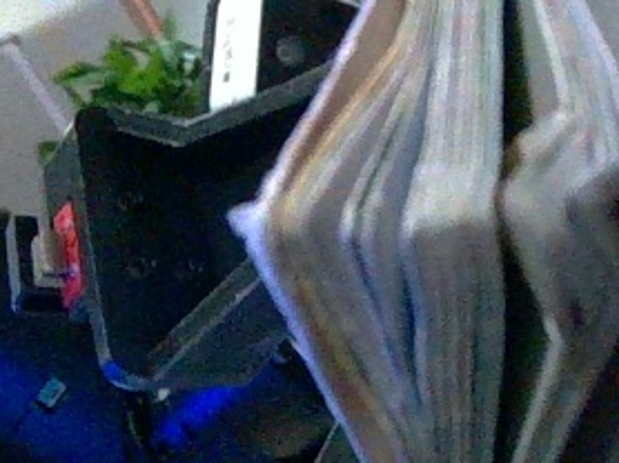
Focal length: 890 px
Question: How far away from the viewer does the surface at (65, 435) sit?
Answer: ~246 millimeters

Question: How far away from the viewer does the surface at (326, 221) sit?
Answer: ~60 millimeters

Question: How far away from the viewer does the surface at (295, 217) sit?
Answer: ~60 millimeters

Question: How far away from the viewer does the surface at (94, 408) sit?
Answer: ~247 millimeters

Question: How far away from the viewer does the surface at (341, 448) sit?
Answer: ~75 millimeters

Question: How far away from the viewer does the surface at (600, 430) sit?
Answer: ~67 millimeters

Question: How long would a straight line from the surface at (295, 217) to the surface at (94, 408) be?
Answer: ~200 millimeters

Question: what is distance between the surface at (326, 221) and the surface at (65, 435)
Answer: ~204 millimeters

